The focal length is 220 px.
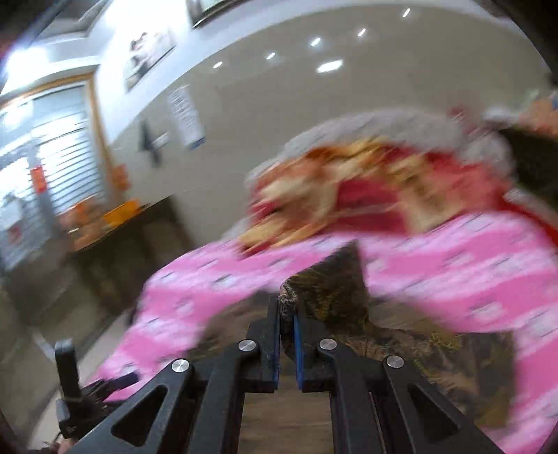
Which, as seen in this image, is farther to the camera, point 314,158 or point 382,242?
point 314,158

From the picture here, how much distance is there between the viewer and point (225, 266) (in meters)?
0.507

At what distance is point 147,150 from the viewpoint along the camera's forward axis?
1520 mm

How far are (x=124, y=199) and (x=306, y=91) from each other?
6.786ft

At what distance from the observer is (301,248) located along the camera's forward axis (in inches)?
19.96

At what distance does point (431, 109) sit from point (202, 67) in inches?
57.35

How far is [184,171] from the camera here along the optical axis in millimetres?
1494

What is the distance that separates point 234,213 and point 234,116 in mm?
673

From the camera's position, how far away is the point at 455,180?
607mm

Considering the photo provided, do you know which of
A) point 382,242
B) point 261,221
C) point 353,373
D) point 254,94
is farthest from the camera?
point 254,94

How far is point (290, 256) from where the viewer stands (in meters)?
0.483

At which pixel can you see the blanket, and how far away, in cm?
[453,265], 31.3 cm

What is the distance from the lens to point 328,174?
0.754 m

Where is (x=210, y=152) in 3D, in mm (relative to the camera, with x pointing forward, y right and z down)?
(1339, -477, -639)

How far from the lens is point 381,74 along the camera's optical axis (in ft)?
2.533

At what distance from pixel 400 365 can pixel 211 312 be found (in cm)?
42.1

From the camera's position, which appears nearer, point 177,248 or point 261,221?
point 261,221

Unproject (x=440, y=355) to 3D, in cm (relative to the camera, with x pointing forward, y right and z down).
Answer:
(19.9, 21.2, 14.5)

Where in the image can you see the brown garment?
(335, 290)
